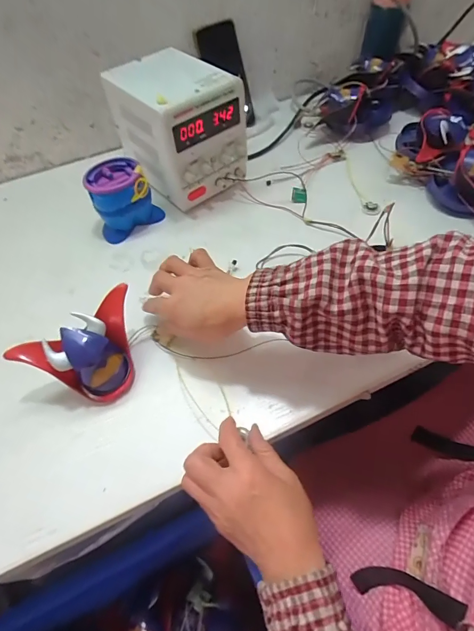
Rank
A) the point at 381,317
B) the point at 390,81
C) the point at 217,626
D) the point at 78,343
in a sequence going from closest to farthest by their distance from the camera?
the point at 381,317 → the point at 78,343 → the point at 217,626 → the point at 390,81

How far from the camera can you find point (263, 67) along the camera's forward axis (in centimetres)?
67.8

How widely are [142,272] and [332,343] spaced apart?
282 mm

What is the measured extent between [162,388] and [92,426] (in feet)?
0.264

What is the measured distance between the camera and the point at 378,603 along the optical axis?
40.3cm

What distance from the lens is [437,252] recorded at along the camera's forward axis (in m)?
0.282

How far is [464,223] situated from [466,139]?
0.133 meters

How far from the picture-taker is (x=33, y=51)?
0.537m

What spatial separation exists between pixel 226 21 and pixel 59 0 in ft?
0.811

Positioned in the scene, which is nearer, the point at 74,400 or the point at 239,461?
the point at 239,461

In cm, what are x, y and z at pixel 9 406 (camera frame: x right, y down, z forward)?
(-24.4, 9.8, 39.8)

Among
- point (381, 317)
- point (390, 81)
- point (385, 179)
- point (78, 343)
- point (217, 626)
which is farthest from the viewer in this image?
point (390, 81)

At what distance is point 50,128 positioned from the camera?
0.617m

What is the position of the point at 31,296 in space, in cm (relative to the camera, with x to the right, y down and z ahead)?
(-27.3, -2.6, 49.1)

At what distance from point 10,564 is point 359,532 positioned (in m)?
0.381

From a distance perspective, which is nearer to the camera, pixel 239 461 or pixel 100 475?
pixel 239 461

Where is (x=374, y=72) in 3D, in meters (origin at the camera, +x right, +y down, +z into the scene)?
(0.251, -0.445, 0.675)

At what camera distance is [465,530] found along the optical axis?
0.364 metres

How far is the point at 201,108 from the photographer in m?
0.466

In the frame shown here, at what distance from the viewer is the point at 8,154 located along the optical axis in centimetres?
61.1

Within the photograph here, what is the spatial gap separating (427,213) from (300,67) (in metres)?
0.456

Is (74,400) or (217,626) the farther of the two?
(217,626)

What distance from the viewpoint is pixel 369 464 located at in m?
0.594
